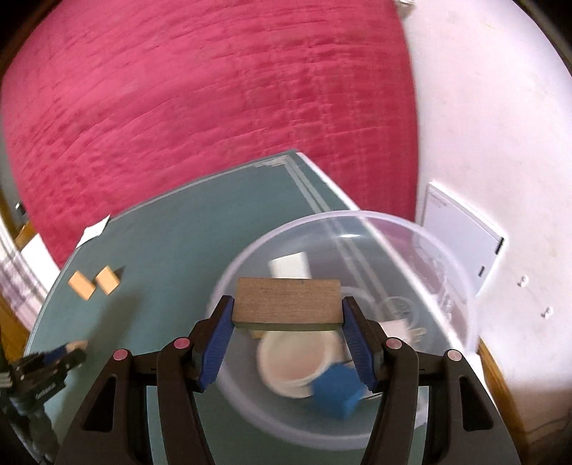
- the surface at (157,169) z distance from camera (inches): 22.4
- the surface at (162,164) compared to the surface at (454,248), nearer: surface at (162,164)
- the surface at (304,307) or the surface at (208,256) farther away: surface at (208,256)
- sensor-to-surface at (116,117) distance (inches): 17.3
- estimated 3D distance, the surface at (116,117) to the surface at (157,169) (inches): 9.3
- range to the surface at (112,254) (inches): 14.8
